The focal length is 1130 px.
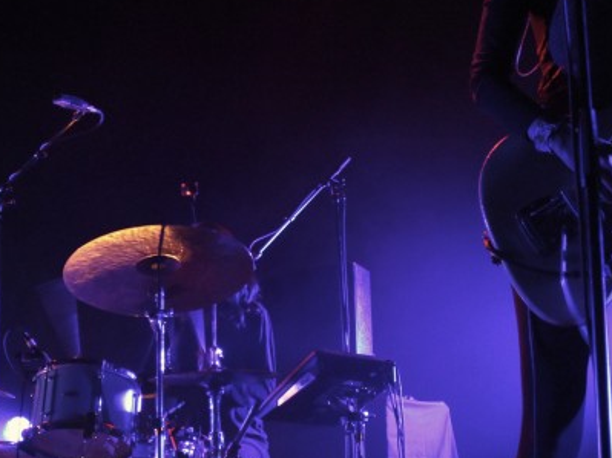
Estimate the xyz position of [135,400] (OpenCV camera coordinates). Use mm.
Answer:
(-643, 652, 4229)

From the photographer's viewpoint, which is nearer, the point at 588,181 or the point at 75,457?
the point at 588,181

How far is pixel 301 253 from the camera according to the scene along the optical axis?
6688 millimetres

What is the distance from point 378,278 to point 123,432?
2739mm

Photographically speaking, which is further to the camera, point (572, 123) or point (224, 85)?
point (224, 85)

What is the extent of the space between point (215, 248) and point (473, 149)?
269cm

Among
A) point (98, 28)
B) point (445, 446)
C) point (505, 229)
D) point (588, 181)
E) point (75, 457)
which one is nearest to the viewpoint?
point (588, 181)

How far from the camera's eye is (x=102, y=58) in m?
6.86

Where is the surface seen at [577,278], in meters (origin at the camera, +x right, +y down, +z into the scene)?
(0.53, 0.10, 2.35)

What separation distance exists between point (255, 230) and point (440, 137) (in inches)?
45.5

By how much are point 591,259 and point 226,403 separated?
346 centimetres

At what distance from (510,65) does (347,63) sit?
4146 mm

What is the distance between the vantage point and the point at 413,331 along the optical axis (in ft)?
21.4

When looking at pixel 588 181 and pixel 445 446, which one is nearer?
pixel 588 181

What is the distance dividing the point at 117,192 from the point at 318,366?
2.91 metres

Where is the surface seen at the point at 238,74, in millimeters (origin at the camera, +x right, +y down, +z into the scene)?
(-406, -914, 6767)

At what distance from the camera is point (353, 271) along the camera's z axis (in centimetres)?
594

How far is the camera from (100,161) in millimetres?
6735

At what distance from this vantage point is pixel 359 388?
4446 mm

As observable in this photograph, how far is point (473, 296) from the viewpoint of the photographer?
21.2 feet

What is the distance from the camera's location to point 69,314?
6.43 m

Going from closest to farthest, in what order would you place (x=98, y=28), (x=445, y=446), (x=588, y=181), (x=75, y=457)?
(x=588, y=181) < (x=75, y=457) < (x=445, y=446) < (x=98, y=28)

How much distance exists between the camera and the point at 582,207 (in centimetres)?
179
